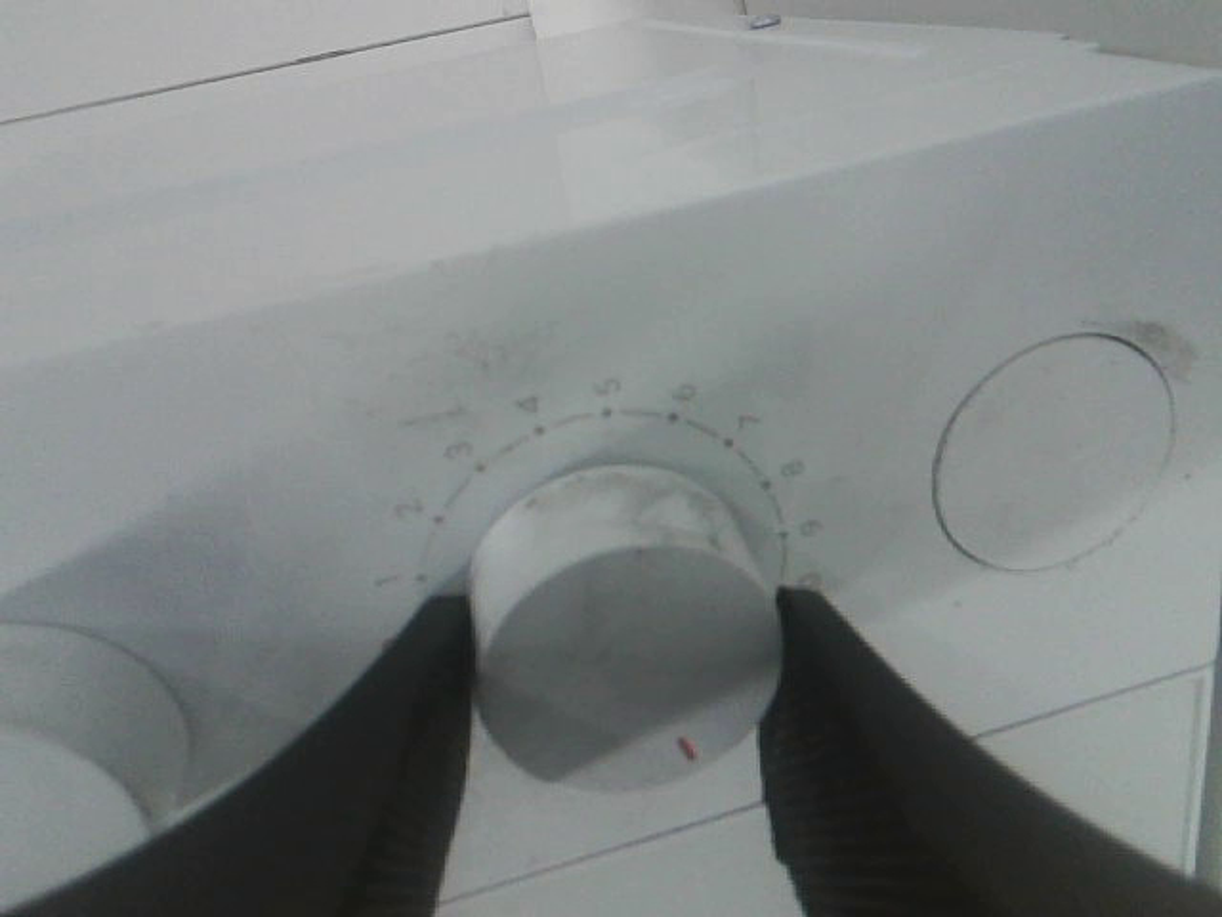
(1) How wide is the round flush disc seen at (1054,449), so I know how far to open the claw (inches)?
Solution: 1.4 in
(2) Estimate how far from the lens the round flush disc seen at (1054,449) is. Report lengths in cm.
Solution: 13.0 cm
